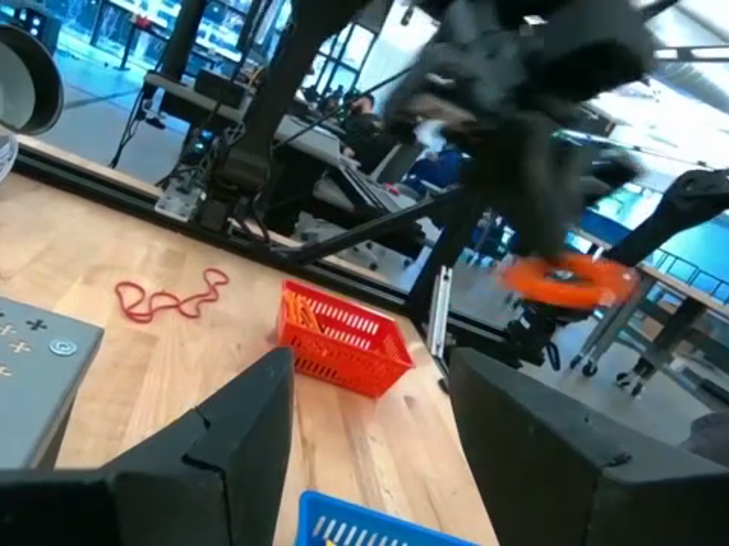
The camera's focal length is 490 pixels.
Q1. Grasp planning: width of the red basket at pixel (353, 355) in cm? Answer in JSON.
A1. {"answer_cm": 14.7}

